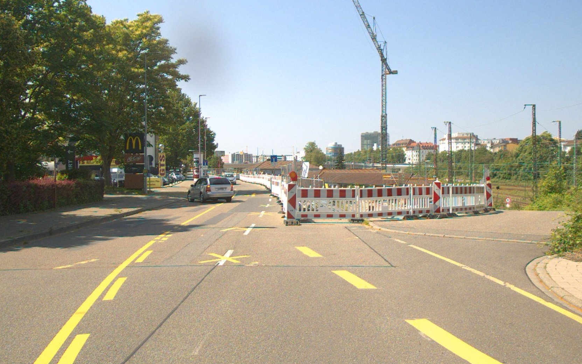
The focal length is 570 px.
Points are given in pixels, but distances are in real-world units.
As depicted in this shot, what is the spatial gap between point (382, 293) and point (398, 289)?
0.25 m

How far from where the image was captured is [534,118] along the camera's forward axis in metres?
78.8

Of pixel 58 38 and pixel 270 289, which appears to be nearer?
pixel 270 289

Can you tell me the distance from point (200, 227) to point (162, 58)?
30990 millimetres

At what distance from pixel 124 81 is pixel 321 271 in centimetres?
3699

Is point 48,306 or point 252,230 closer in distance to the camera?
point 48,306

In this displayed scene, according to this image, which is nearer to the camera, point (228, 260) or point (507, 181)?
point (228, 260)

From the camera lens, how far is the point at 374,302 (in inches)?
260

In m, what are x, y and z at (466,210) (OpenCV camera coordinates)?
(6.59, 1.00, 21.16)

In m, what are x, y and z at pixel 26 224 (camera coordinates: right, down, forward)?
(-7.86, 1.21, 17.04)

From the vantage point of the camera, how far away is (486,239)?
12810mm

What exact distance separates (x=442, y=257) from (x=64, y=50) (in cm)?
3123

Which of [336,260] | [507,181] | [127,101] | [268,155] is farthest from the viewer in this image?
[268,155]

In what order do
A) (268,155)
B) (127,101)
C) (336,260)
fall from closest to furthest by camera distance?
(336,260) → (127,101) → (268,155)

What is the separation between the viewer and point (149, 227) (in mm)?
16941

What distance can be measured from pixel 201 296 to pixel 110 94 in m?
39.5

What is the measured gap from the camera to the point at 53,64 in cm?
2941

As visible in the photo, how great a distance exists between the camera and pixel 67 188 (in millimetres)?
25024

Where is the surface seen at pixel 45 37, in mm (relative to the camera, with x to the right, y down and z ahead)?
(-12960, -7277, 30032)

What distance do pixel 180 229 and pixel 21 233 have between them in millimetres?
3980

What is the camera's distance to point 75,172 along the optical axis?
98.5ft

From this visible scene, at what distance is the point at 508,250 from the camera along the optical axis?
10900mm

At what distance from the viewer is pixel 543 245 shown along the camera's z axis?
37.8 feet
